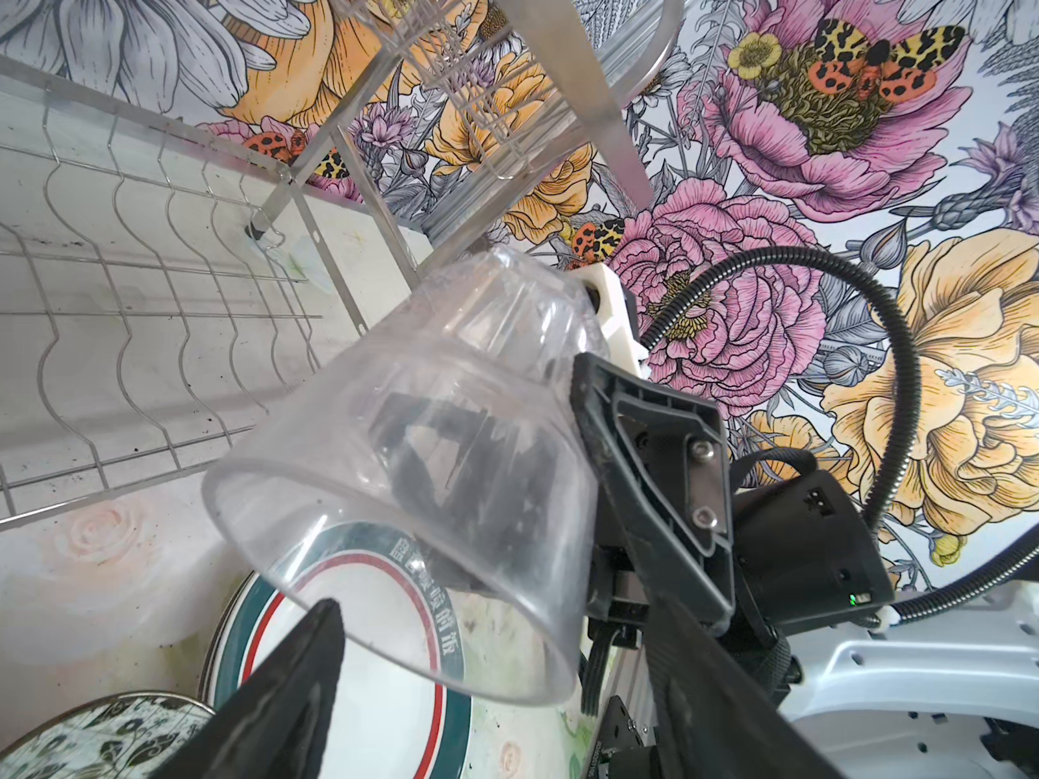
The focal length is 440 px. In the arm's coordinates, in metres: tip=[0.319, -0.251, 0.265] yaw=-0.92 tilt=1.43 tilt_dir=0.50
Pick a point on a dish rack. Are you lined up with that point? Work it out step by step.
Dish rack: pixel (104, 333)
Spot straight below the gripper: (494, 627)
Gap right in the picture ≈ -0.126 m
Gap up in the picture ≈ 0.213 m
Picture right, in the arm's axes = (cos(yaw), sin(yaw)) = (cos(-0.92), sin(-0.92)) = (0.606, -0.796)
Picture up, in the arm's axes = (-sin(yaw), cos(yaw)) = (0.796, 0.606)
Move = gap right × picture right + gap up × picture up = -0.126 × (0.606, -0.796) + 0.213 × (0.796, 0.606) = (0.093, 0.229) m
Goal = tip + move = (0.319, -0.251) + (0.093, 0.229) = (0.412, -0.022) m
Length of the move = √(0.093² + 0.229²) = 0.247 m
Lined up (within 0.02 m)? 0.247 ≥ 0.02, so no
